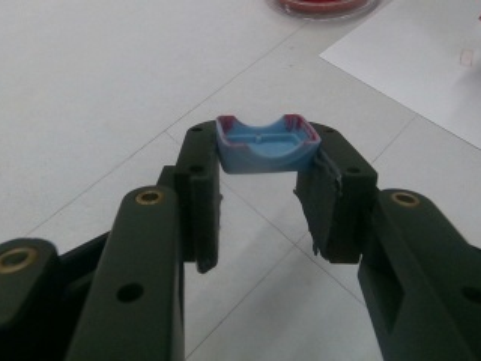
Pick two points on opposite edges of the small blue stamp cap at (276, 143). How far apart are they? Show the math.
Actual size ≈ 3.1 cm
Edge pixels: (218, 145), (321, 143)
Apparent size = √((321 - 218)² + (145 - 143)²) = 103 px
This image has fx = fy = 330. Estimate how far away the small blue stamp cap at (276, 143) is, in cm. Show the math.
Depth = focal length · actual size / apparent size = 330 · 3.1 / 103 = 9.9 cm
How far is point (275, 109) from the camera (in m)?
0.174
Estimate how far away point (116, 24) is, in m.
0.230
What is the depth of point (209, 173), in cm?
8.2
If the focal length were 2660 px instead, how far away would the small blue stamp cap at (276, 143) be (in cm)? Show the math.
Depth = focal length · actual size / apparent size = 2660 · 3.1 / 103 = 80.1 cm
